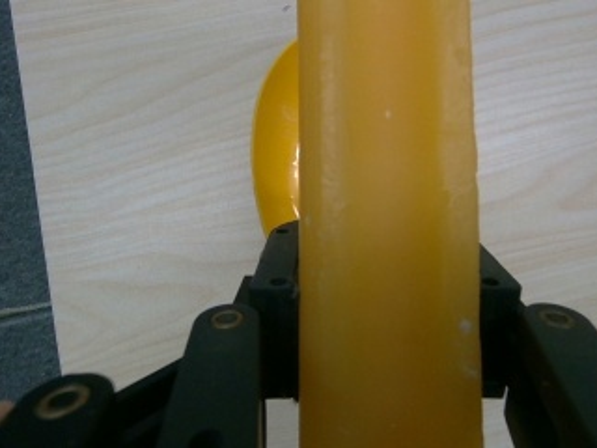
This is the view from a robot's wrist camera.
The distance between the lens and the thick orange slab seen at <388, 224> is 6.9 cm.
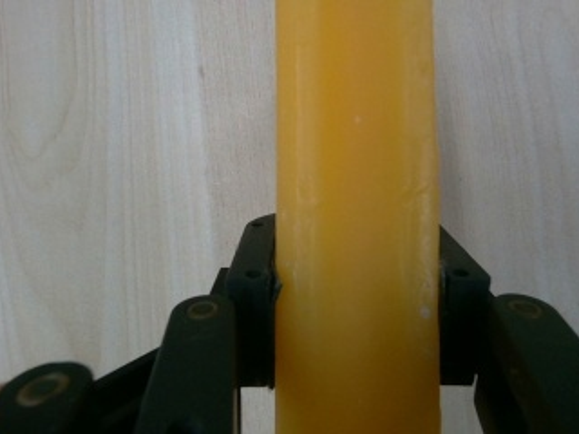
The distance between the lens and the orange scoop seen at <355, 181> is 7.1 cm.
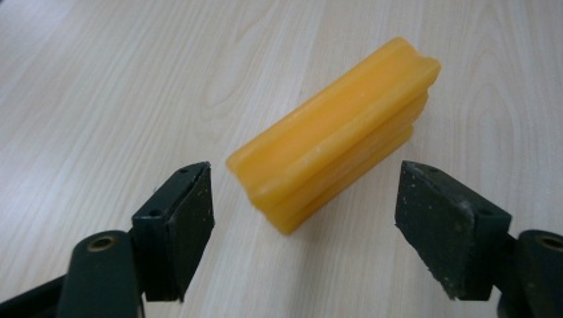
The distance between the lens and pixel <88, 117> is 25.2 cm.
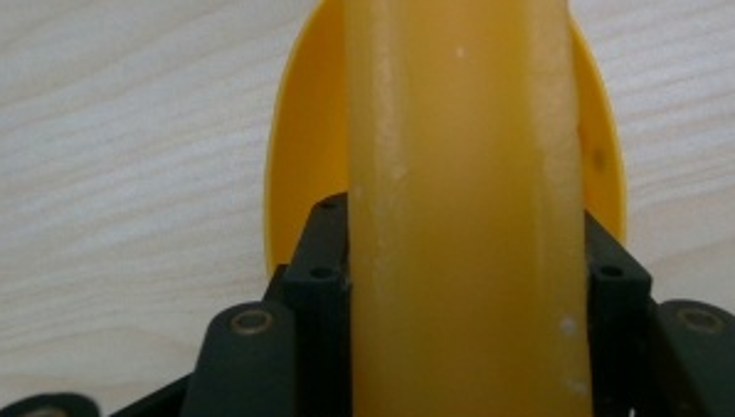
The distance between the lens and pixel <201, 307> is 17.2 cm.
